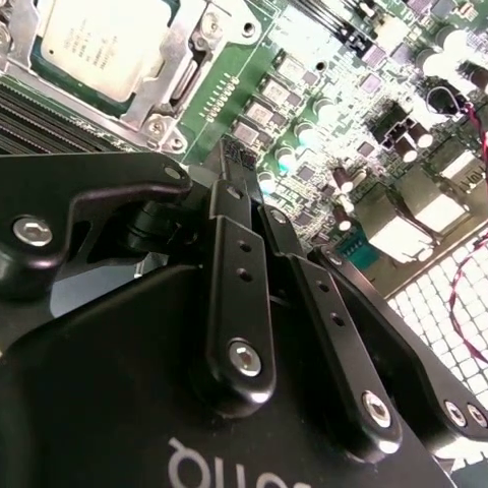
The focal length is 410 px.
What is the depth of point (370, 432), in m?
0.07
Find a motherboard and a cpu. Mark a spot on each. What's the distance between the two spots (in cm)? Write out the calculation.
Motherboard: pixel (321, 61), depth ≈ 16.2 cm
Cpu: pixel (106, 42), depth ≈ 15.5 cm
Difference in the image plane ≈ 8.6 cm
Depth difference = 16.2 - 15.5 = 0.7 cm
Straight-line distance = sqrt(difference in the image plane^2 + depth difference^2) = sqrt(8.6^2 + 0.7^2) = 8.6 cm
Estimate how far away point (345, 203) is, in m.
0.20
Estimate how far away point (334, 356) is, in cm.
8.1
